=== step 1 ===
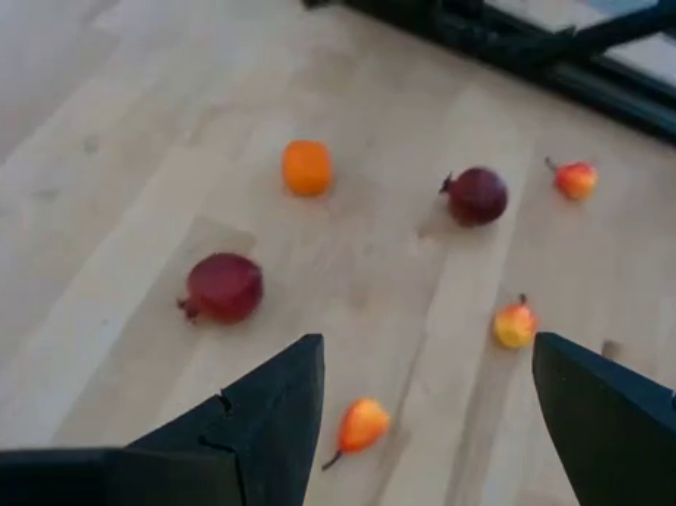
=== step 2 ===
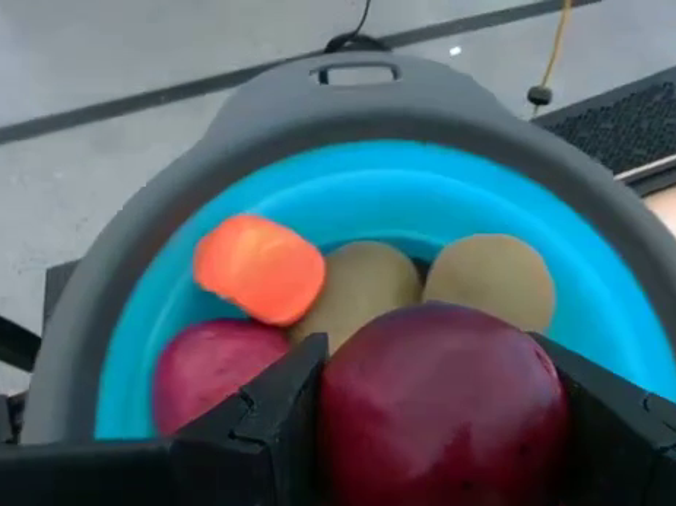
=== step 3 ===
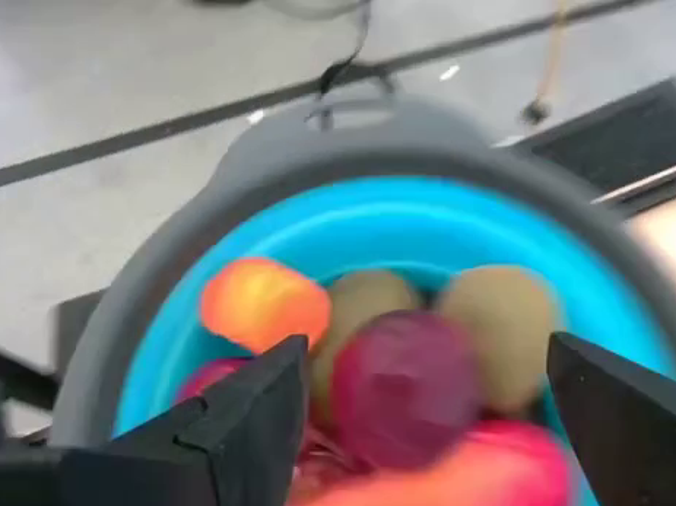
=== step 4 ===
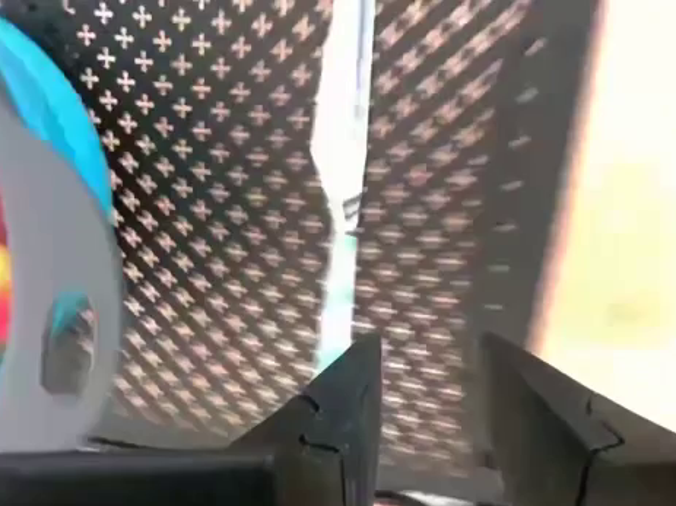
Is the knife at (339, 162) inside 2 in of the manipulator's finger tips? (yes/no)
No.

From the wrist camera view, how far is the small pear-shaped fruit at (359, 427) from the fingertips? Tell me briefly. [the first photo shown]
My estimate: 7.7 in.

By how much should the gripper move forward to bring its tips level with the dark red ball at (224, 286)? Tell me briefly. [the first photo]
Looks like 6.9 in.

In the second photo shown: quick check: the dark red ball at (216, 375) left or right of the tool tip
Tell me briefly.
I'd say left.

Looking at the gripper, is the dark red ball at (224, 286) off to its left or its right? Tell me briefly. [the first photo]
For the dark red ball at (224, 286), it's left.

